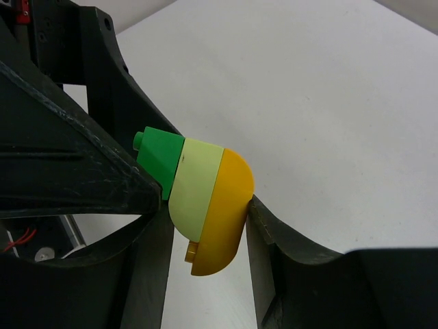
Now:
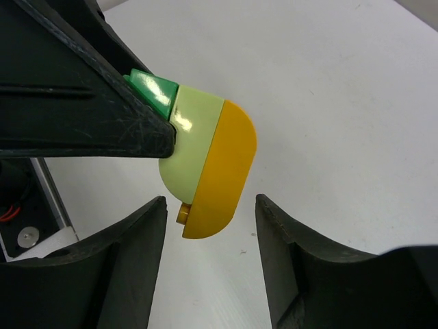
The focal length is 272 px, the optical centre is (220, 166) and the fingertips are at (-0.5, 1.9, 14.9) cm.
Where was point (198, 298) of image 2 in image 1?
[210, 307]
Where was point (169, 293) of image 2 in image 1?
[181, 304]
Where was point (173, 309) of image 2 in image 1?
[186, 319]
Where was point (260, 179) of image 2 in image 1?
[263, 185]
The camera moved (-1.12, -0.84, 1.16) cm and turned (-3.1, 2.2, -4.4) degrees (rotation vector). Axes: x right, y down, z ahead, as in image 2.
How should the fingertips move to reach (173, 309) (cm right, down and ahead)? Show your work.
In image 1: (186, 319)
Lens distortion: small
With the camera's turn undone = (186, 319) rotated by (3.1, -2.2, 4.4) degrees = (166, 298)
Parallax in y = 298 - 309 = -11 px
Pixels from centre = 298 - 166 = 132 px
Depth = (focal length · move down - pixels from centre · move ahead) / parallax = (272 · (-0.84) - 132 · 1.16) / (-11) = (-228.48 - 153.12) / (-11) = -381.6 / (-11) = 34.7 cm
Right of the camera ≈ -6.0 cm
Down from the camera ≈ 18.5 cm
Offset = (right, down, depth) - fingertips = (-6.0, 18.5, 34.7) - (-0.5, 1.9, 14.9) = (-5.5, 16.6, 19.8) cm
Would closing now pinch that exact spot? no
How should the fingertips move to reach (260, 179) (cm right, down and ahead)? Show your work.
In image 1: (263, 185)
Lens distortion: small
With the camera's turn undone = (263, 185) rotated by (3.1, -2.2, 4.4) degrees = (251, 173)
Parallax in x = 251 - 260 = -9 px, too small to triangulate
Depth ≈ 39.5 cm
Right of the camera = (x - centre x) · depth / focal length = (260 - 220) · 39.5 / 272 = 5.8 cm
Down from the camera = (y - centre y) · depth / focal length = (179 - 166) · 39.5 / 272 = 1.9 cm
Offset = (right, down, depth) - fingertips = (5.8, 1.9, 39.5) - (-0.5, 1.9, 14.9) = (6.3, 0.0, 24.6) cm
Would closing now pinch that exact spot? no
